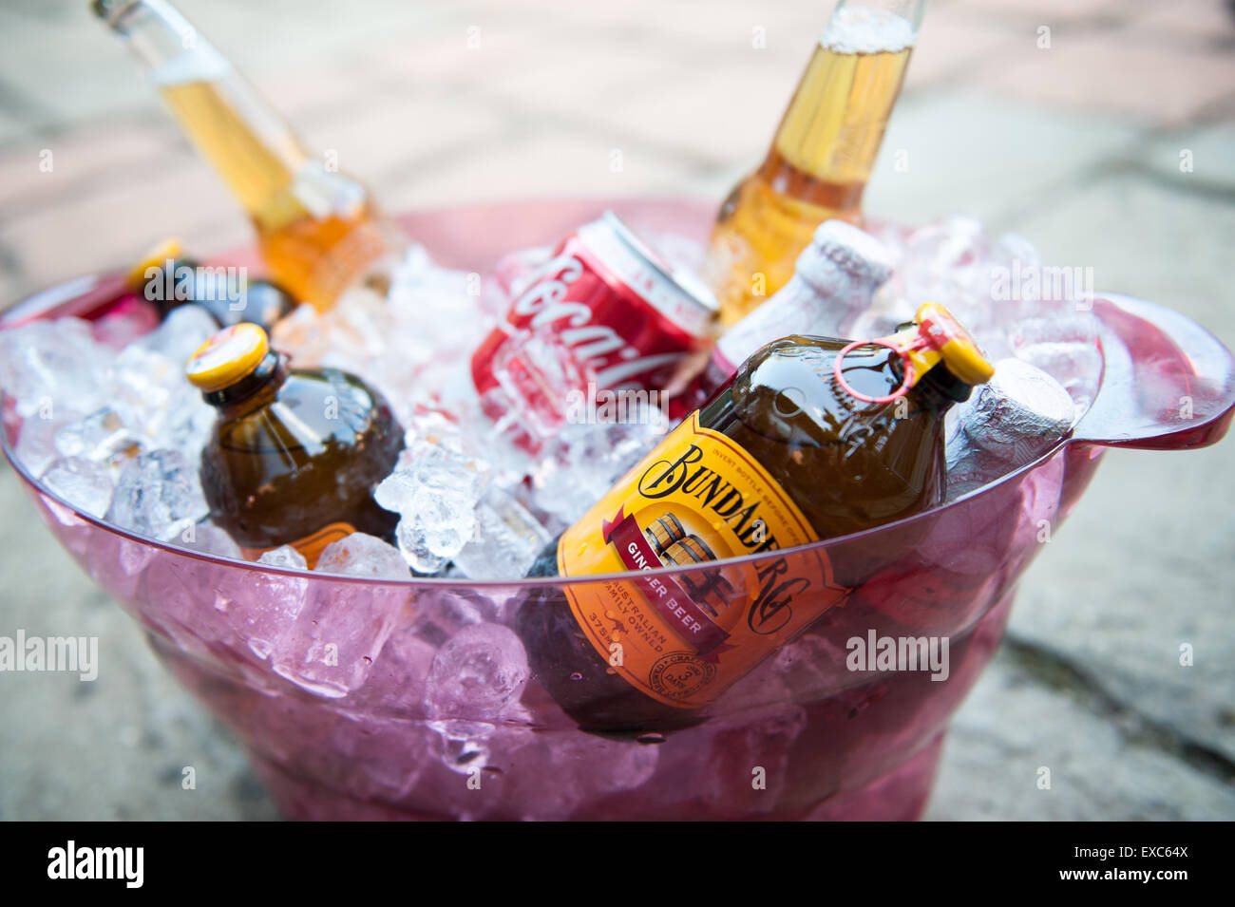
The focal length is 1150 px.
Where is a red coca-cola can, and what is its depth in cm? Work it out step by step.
Location: (591, 332)
Endpoints: (482, 401), (682, 271)
Span in the image = √((682 − 482)² + (401 − 271)²) = 239 px
Real span ≈ 9.3 cm
Depth = focal length × real span / span in the image = 1150 × 9.3 / 239 = 44.7 cm
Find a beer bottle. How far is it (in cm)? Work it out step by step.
Location: (742, 502)
Endpoints: (554, 695), (958, 325)
Span in the image = √((958 − 554)² + (695 − 325)²) = 548 px
Real span ≈ 16.8 cm
Depth = focal length × real span / span in the image = 1150 × 16.8 / 548 = 35.3 cm
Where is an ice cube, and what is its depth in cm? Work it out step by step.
Location: (344, 617)
Endpoints: (307, 689), (384, 542)
Span in the image = √((384 − 307)² + (689 − 542)²) = 166 px
Real span ≈ 5.3 cm
Depth = focal length × real span / span in the image = 1150 × 5.3 / 166 = 36.7 cm
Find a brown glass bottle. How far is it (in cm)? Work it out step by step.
Location: (803, 462)
Endpoints: (547, 688), (940, 362)
Span in the image = √((940 − 547)² + (688 − 362)²) = 511 px
Real span ≈ 15.8 cm
Depth = focal length × real span / span in the image = 1150 × 15.8 / 511 = 35.6 cm
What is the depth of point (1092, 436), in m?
0.365
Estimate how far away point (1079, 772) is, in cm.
57.1
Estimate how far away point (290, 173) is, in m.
0.607
